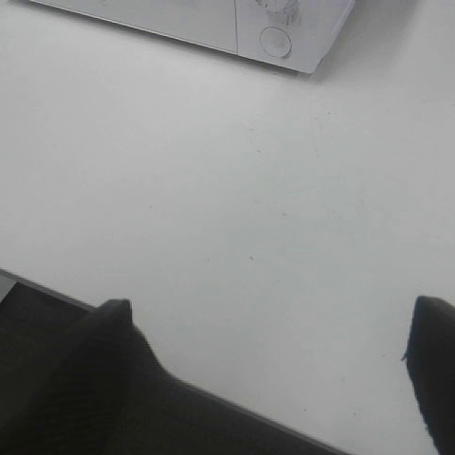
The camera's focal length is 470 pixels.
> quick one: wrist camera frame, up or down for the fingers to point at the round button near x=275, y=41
up
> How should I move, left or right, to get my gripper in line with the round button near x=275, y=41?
right
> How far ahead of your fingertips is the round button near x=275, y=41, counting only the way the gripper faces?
43.8 centimeters
